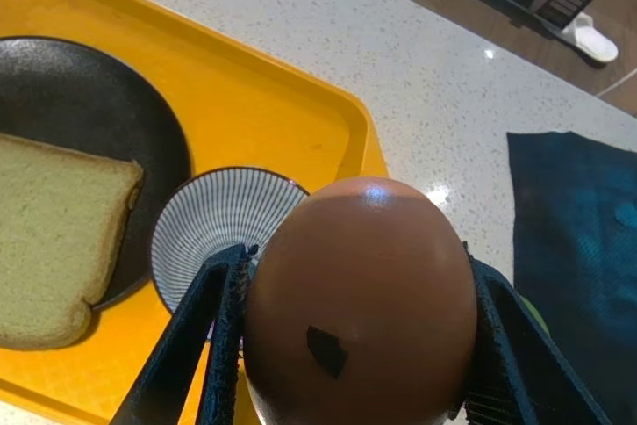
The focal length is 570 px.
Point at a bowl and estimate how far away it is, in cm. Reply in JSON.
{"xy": [211, 218], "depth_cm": 37.5}
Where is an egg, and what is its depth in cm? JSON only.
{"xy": [361, 322], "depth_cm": 9.0}
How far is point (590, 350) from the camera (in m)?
0.442
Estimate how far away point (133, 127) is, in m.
0.391
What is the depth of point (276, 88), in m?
0.439
